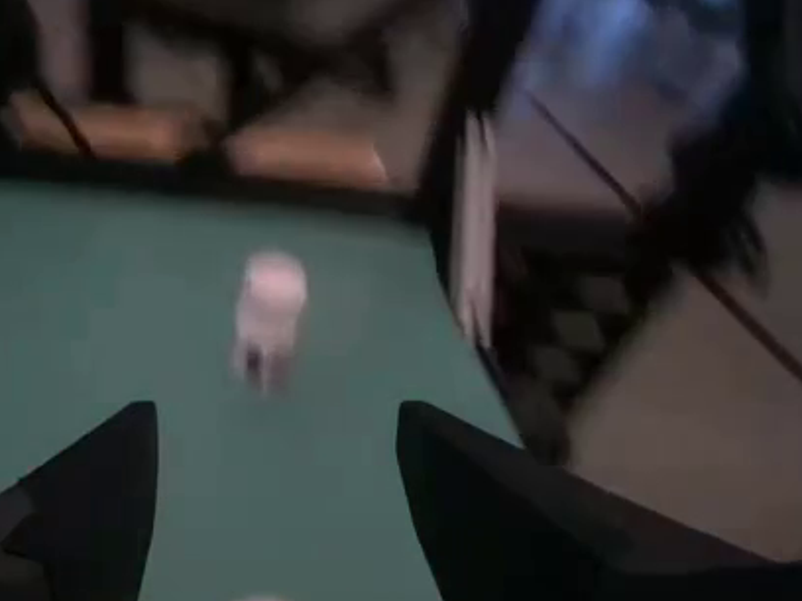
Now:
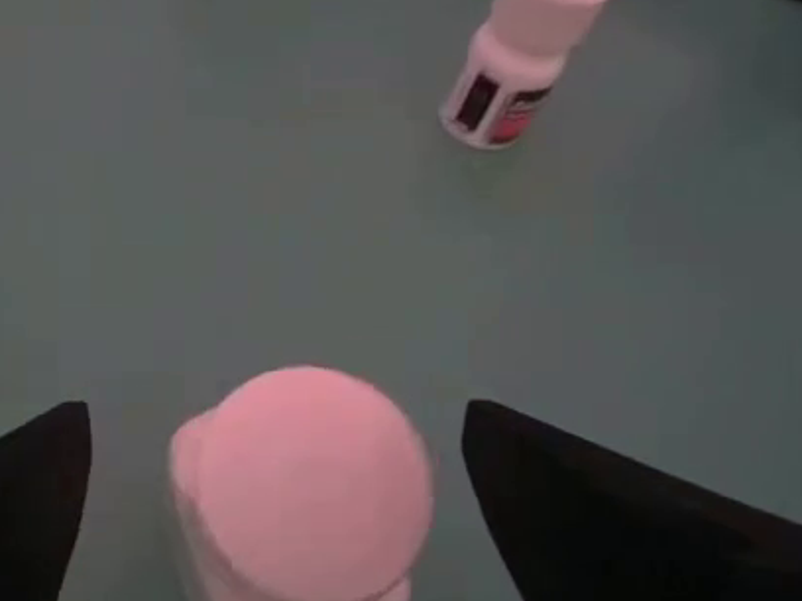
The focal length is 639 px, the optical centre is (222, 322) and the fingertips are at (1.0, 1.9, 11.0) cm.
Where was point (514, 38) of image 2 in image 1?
[261, 316]
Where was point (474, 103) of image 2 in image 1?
[251, 362]
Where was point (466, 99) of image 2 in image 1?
[247, 362]
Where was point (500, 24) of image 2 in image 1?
[250, 313]
